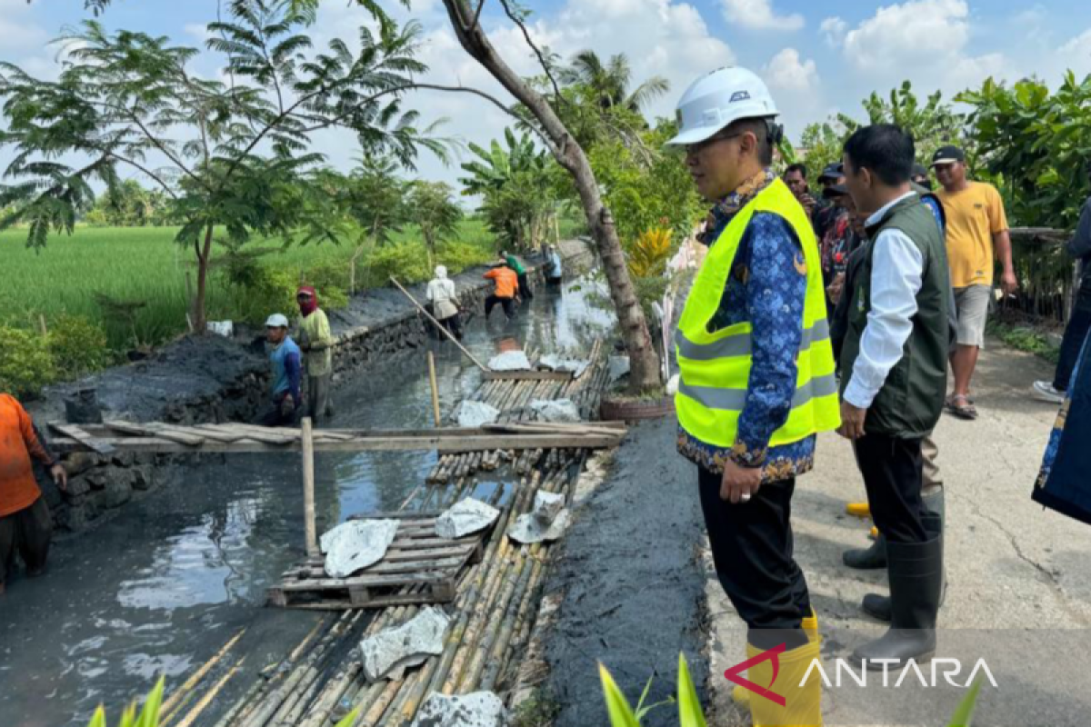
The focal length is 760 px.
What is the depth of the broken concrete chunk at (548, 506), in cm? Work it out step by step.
Opposite edges: (543, 489), (543, 524)
Physical size ~ 23.5 cm
Size in pixels = 524 - 489 = 35 px
Distance = focal length * physical size / size in pixels = 760 * 23.5 / 35 = 510.3 cm
